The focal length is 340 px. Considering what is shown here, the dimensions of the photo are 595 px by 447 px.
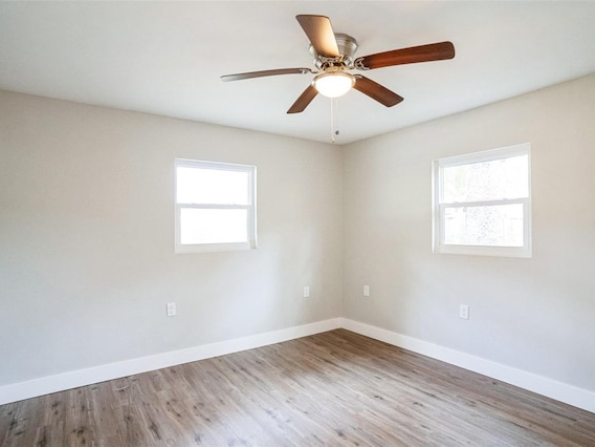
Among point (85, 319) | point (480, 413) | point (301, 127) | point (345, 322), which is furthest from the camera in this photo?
point (345, 322)

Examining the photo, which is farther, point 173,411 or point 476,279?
point 476,279

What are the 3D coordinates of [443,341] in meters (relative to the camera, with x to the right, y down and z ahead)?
(1.49, 1.20, 3.47)

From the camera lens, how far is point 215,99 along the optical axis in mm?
2939

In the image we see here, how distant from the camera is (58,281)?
2.87 m

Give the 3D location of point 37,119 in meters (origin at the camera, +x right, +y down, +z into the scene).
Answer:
(-2.16, -0.87, 2.81)

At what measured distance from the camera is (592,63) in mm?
2348

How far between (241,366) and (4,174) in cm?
261

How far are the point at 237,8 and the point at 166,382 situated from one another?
9.63 ft

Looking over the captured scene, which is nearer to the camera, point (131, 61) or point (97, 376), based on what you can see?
point (131, 61)

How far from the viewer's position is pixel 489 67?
239cm

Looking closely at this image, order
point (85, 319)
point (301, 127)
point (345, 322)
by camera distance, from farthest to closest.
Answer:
1. point (345, 322)
2. point (301, 127)
3. point (85, 319)

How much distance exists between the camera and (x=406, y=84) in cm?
266

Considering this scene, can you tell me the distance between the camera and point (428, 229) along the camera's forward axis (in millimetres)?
3626

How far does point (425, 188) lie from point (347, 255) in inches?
56.8

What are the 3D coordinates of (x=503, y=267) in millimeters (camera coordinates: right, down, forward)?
(1828, 386, 3029)

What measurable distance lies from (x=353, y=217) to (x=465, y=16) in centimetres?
291

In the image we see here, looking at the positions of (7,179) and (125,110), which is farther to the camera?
(125,110)

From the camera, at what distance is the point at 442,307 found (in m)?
3.49

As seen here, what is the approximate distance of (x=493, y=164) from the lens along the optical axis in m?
3.20

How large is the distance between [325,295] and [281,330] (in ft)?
2.55

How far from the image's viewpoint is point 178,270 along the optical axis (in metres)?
3.44

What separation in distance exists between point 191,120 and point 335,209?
2.18 metres
